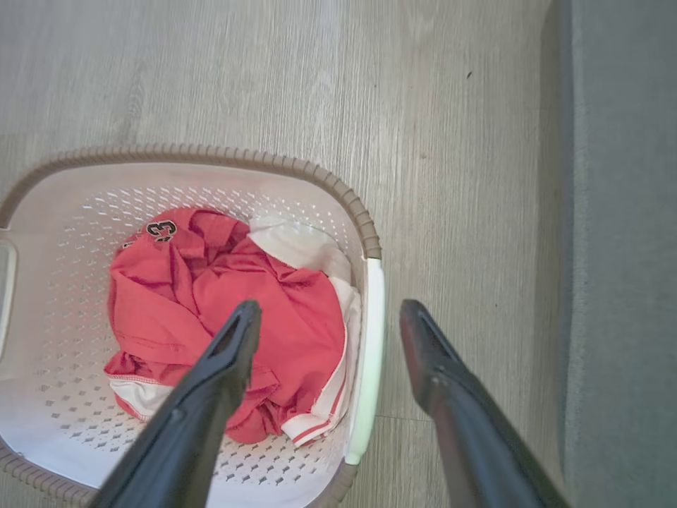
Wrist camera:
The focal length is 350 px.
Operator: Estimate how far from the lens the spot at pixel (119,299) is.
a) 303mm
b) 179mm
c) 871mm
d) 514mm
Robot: a
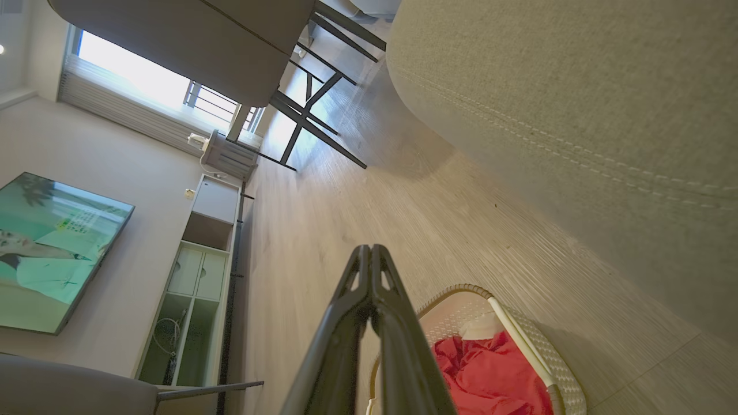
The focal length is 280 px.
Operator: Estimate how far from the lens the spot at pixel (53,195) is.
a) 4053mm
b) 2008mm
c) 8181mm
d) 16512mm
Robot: b
